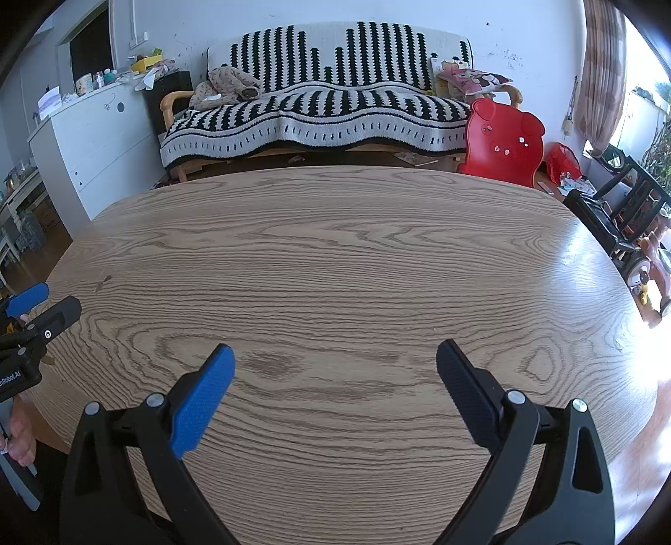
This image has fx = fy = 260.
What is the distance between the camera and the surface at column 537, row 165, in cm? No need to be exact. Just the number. 70
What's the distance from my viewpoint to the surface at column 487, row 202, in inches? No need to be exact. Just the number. 15
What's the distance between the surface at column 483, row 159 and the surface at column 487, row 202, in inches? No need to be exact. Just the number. 24
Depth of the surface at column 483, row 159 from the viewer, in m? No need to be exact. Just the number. 0.80
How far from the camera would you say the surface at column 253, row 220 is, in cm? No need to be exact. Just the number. 35
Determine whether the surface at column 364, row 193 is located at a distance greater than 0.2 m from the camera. Yes.
